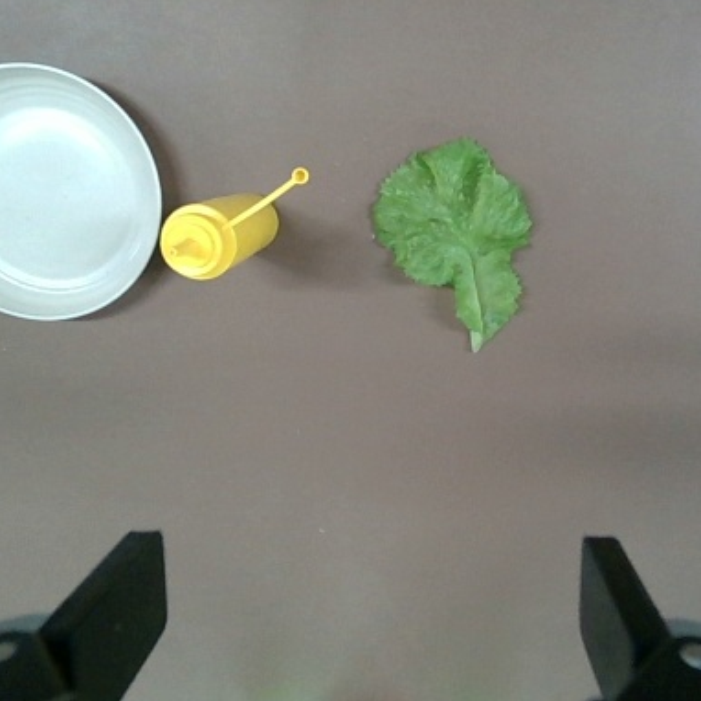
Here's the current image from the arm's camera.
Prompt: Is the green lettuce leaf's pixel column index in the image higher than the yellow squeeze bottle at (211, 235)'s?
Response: yes

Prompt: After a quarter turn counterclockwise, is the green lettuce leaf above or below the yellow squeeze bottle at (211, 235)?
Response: above

